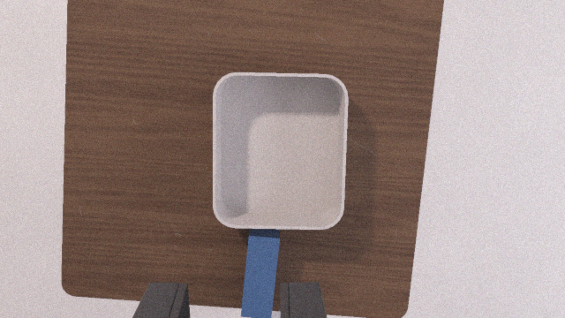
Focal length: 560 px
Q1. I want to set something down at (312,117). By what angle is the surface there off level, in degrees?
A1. 0 degrees

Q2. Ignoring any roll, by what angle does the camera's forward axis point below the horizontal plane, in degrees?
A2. 82 degrees

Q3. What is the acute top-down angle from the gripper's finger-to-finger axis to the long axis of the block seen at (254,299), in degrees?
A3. 84 degrees

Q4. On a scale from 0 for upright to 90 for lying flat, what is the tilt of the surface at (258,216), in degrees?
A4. 1 degree

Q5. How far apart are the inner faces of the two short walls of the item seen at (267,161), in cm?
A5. 10 cm

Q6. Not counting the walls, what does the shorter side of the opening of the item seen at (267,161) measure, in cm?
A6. 9 cm

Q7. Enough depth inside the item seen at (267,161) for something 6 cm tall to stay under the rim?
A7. nope

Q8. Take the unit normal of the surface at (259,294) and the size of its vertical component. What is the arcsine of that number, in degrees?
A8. 90 degrees

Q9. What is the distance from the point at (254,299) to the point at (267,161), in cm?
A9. 10 cm

